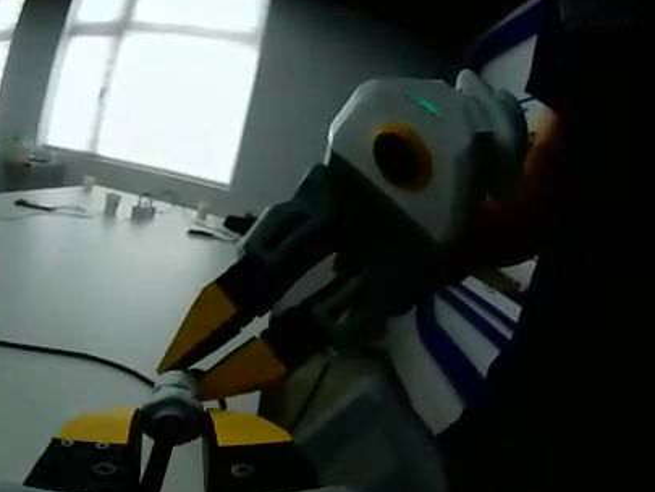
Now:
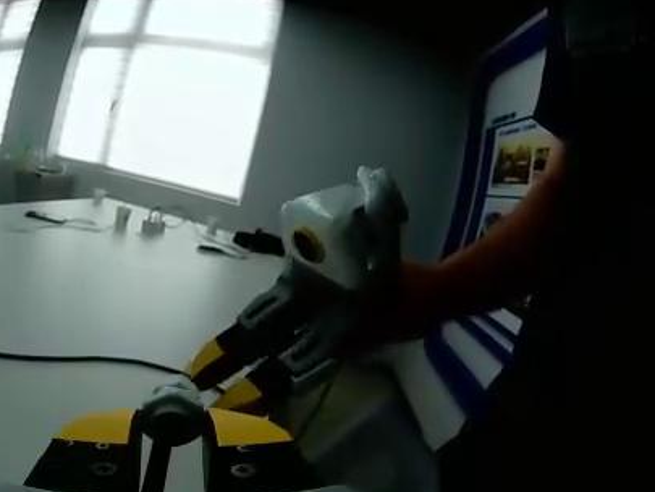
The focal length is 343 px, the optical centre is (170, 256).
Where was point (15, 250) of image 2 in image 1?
[5, 237]
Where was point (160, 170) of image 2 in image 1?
[150, 157]
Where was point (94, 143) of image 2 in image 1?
[83, 131]
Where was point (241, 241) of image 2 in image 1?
[232, 226]
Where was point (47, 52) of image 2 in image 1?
[35, 42]
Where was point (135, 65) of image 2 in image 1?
[123, 53]
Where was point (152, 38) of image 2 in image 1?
[141, 25]
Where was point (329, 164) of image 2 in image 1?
[319, 148]
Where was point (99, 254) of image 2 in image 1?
[89, 240]
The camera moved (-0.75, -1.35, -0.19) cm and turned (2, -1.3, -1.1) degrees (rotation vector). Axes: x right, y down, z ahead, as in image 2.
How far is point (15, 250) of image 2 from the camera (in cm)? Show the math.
Same point in image 1: (5, 237)
Lens distortion: too large to triangulate
Depth ≈ 89.5 cm
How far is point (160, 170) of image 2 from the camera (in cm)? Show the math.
Same point in image 1: (150, 157)
Lens distortion: small
With the camera's turn undone = (150, 157) rotated by (-2, 1.3, 1.1) degrees = (160, 170)
Disparity in x = 160 − 160 = 0 px, too small to triangulate
Depth ≈ 268.4 cm
